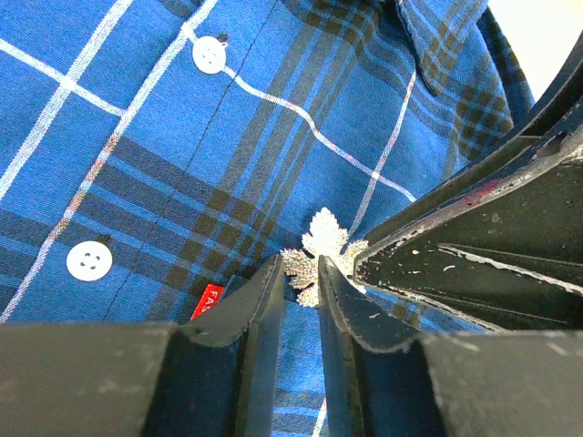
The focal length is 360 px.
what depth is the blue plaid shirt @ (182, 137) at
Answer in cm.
12.5 centimetres
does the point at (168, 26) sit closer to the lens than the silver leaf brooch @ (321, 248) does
yes
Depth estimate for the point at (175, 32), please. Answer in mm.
125 millimetres
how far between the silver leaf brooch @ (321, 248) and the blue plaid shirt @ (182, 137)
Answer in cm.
7.2 centimetres
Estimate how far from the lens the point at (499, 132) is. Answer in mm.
196 millimetres
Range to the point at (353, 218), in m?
0.165 metres
